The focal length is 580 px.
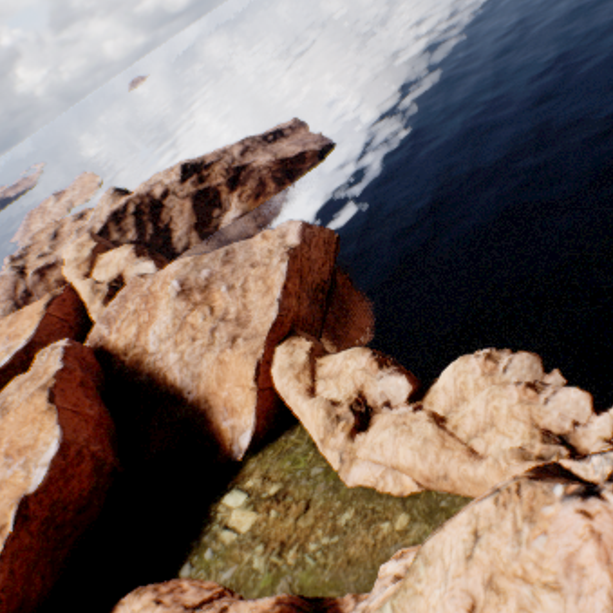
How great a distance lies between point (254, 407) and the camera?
146 feet

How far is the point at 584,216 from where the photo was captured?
43.8 meters

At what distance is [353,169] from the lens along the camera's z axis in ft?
251

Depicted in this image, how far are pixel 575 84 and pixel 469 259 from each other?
28.1 m

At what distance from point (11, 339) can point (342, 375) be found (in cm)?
4819

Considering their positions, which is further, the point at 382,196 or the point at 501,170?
the point at 382,196

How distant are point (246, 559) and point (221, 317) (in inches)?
932

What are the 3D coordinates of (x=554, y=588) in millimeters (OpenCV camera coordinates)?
(8049, 9110, 18041)

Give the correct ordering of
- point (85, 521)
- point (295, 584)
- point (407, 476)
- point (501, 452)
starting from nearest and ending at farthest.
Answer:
point (501, 452), point (295, 584), point (407, 476), point (85, 521)

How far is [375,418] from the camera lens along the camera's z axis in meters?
37.6

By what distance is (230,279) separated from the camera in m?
56.1

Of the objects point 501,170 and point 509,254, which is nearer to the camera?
point 509,254

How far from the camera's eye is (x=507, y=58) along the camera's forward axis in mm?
75013

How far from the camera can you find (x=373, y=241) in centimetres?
5986

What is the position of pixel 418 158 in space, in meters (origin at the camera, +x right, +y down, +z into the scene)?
(13.73, -17.93, 68.05)

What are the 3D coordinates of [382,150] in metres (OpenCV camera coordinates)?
(10.35, -20.70, 75.51)

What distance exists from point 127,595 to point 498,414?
22.9m

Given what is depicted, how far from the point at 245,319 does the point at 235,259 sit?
27.1 feet

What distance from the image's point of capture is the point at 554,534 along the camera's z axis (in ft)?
62.7

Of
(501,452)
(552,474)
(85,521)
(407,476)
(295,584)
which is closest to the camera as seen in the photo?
(552,474)

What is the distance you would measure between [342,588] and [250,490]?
1250 cm

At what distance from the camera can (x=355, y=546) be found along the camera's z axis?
31.2 m

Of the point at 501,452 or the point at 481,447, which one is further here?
the point at 481,447
